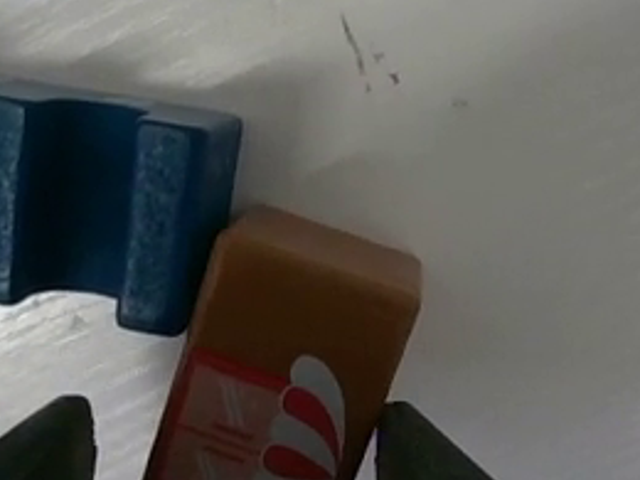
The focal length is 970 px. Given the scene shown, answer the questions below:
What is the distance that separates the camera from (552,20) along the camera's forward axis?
0.151 meters

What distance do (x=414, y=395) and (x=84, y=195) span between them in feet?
0.210

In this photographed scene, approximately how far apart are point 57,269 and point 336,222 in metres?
0.045

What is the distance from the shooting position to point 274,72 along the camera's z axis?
15.7 cm

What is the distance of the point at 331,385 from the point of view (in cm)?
13.3

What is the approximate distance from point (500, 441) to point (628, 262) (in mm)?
37

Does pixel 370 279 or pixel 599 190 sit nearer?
pixel 370 279

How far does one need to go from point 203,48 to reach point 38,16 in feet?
0.093

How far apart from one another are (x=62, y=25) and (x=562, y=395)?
10.3cm

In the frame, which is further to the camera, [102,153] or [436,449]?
[102,153]

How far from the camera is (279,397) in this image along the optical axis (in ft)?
0.440

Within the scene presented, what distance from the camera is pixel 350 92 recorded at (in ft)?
0.513

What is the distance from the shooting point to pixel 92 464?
0.485 ft

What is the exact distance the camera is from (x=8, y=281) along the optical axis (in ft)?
0.458

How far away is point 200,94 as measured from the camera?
0.159m

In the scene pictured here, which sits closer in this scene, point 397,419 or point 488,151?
point 397,419

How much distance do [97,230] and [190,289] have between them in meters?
0.019

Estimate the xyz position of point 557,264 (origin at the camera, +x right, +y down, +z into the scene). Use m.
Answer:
(0.038, 0.004, 0.158)

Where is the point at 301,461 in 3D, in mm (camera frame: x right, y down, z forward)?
(-3, 31, 135)

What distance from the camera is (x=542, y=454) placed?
0.537ft

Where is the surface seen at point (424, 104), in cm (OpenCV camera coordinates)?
(1.6, -2.1, 15.6)
